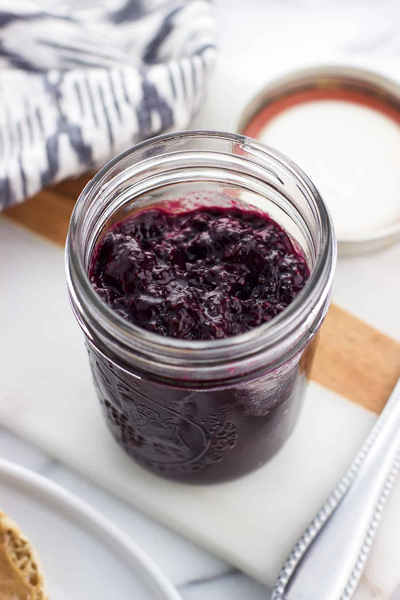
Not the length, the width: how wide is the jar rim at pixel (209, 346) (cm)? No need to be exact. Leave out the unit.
7
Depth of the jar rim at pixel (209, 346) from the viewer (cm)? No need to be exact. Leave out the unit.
27
